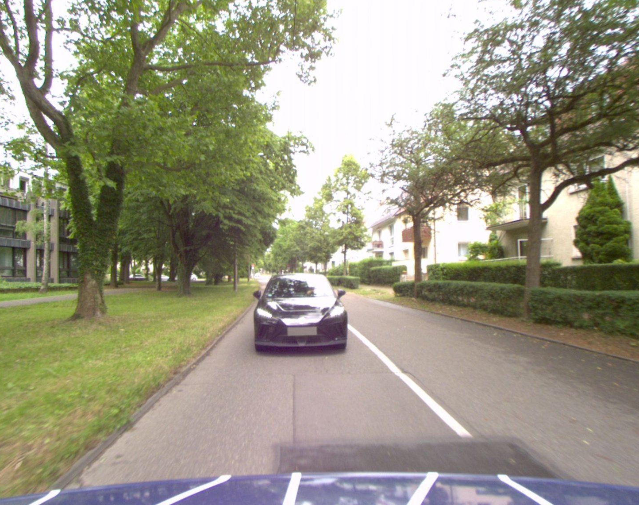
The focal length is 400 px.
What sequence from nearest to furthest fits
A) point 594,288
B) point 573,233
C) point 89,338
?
point 89,338 < point 594,288 < point 573,233

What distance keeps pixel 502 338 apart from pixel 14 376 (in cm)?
996

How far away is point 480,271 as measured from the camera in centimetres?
2035

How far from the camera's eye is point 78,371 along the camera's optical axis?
6.33 m

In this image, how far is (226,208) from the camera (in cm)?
1924

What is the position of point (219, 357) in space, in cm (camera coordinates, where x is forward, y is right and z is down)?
(785, -201, 211)

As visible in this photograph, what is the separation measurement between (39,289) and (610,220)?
32.8 meters

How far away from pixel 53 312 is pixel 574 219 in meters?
22.4

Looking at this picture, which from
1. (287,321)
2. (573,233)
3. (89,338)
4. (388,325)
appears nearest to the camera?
(287,321)

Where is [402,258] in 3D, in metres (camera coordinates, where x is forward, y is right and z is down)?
(39.82, 7.93, 0.63)

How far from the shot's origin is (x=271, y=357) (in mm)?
7753

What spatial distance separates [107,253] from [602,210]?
17567mm

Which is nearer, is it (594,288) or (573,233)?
(594,288)

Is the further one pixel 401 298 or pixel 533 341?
pixel 401 298

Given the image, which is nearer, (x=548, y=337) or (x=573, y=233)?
(x=548, y=337)

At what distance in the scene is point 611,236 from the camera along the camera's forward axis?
15.5 meters

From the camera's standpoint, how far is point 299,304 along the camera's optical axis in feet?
26.4

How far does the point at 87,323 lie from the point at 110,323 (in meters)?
0.62

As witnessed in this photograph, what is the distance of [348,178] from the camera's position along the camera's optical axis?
36.0 meters

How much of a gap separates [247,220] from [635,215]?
15.7m

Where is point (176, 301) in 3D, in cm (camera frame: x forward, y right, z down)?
(2090, -764, 264)

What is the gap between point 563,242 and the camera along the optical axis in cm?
1919

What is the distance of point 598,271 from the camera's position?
13408 mm
